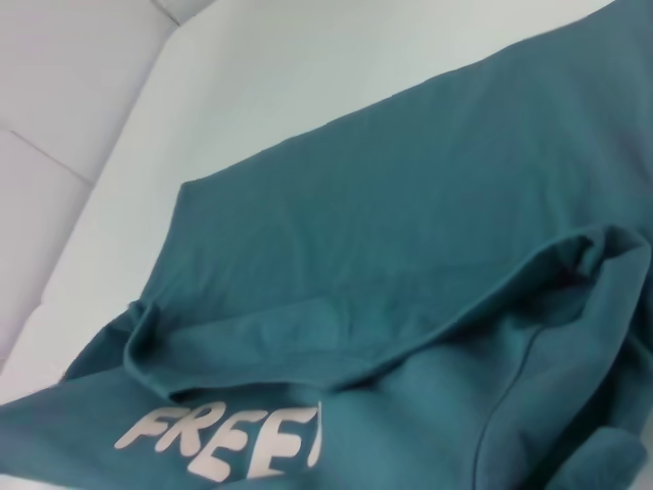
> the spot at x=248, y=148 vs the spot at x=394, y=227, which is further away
The spot at x=248, y=148.
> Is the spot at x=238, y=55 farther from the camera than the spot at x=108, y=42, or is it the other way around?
The spot at x=108, y=42.
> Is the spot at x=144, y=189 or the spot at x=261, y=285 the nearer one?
The spot at x=261, y=285.
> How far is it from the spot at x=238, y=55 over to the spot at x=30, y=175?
36.3 cm.
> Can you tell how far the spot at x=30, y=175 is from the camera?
93.7 cm.
